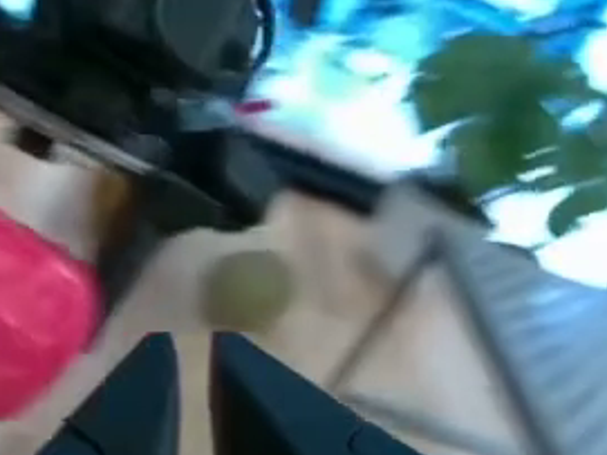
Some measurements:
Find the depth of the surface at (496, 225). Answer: 61.3 cm
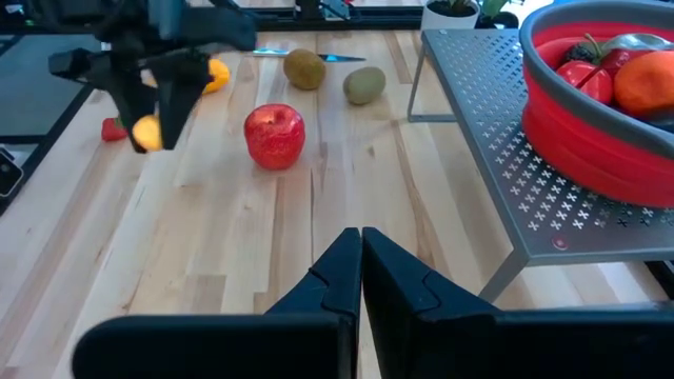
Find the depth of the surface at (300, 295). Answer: 6.5 cm
